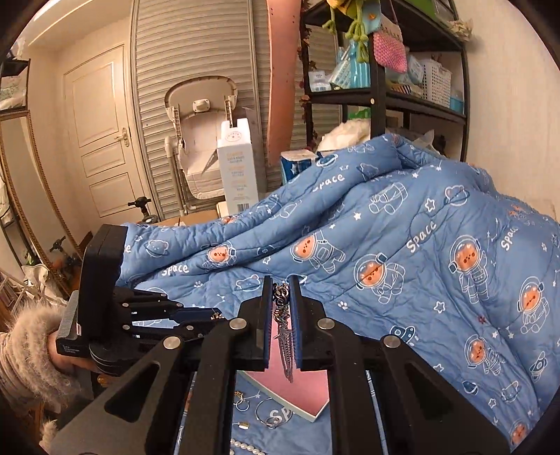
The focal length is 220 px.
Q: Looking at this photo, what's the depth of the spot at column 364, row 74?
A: Around 55.1cm.
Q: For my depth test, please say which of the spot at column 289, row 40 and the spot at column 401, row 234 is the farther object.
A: The spot at column 289, row 40.
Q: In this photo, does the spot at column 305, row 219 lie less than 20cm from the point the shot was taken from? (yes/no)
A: No.
